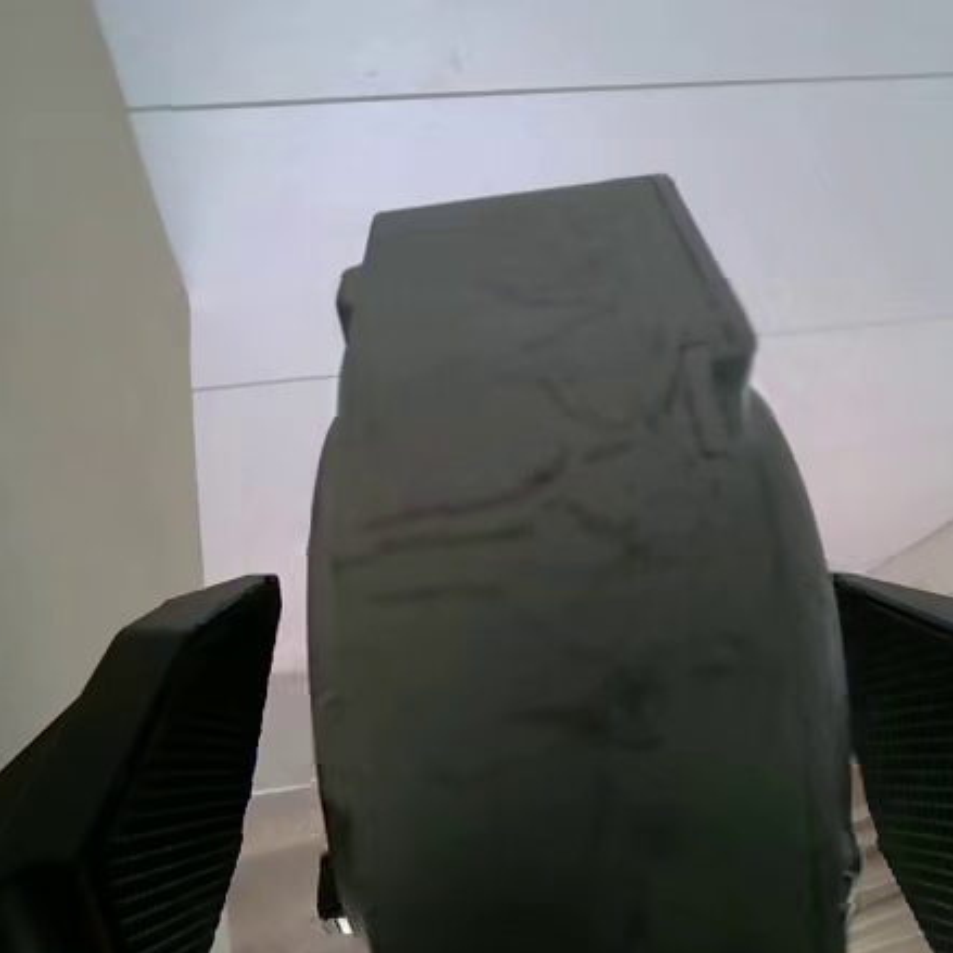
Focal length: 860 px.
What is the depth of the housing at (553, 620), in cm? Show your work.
Real span ≈ 4.4 cm
Endpoints: (310, 638), (834, 600)
Span in the image = √((834 - 310)² + (638 - 600)²) = 525 px
Distance = focal length · real span / span in the image = 860 · 4.4 / 525 = 7.2 cm
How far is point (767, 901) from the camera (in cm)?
6.1
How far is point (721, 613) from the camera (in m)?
0.068
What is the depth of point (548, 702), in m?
0.067
